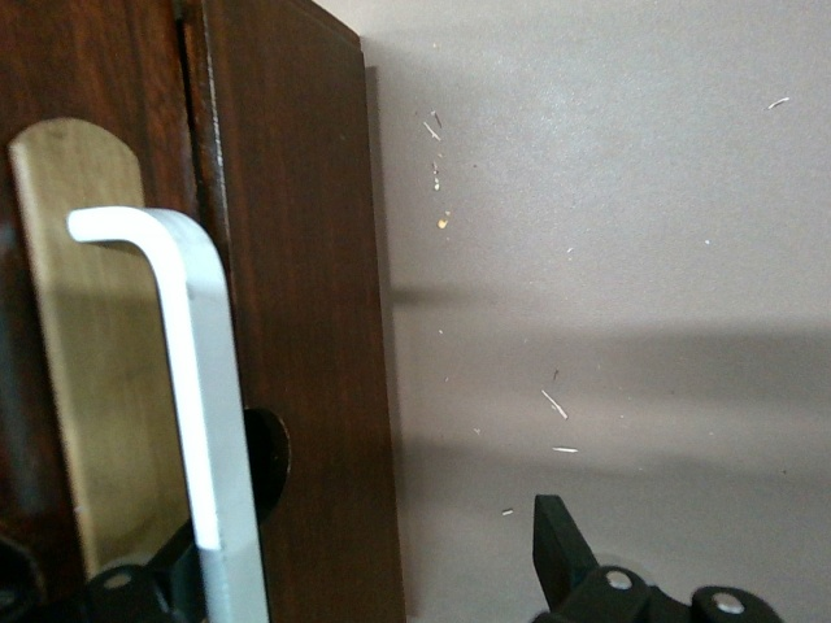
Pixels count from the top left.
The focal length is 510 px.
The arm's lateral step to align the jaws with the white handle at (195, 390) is 38 millimetres to the left.
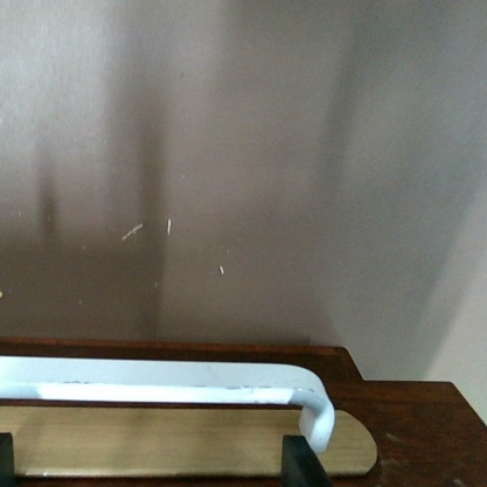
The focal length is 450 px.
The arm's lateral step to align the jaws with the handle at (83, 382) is 22 millimetres to the left.
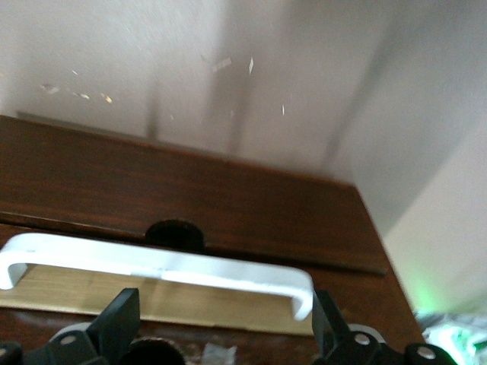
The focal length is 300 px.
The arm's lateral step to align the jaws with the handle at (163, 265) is 30 millimetres to the left.
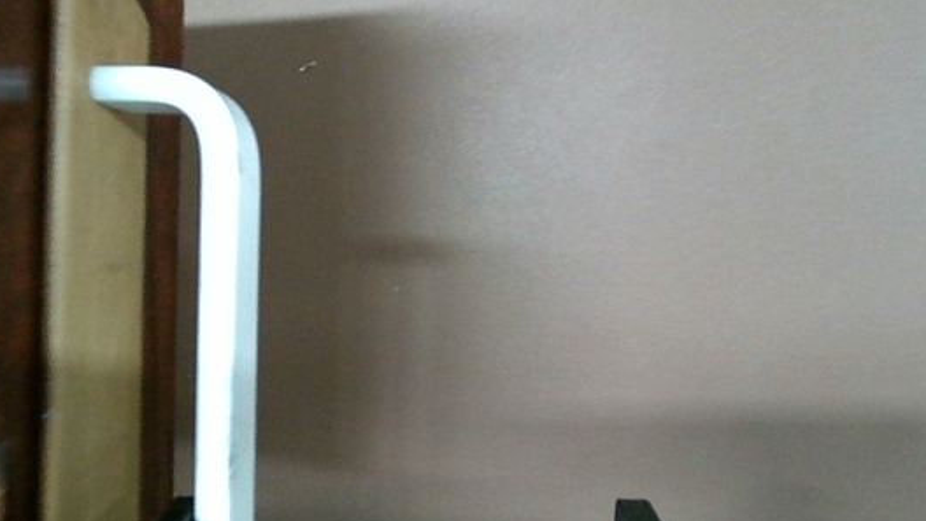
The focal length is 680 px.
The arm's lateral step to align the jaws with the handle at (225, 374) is 36 millimetres to the left.
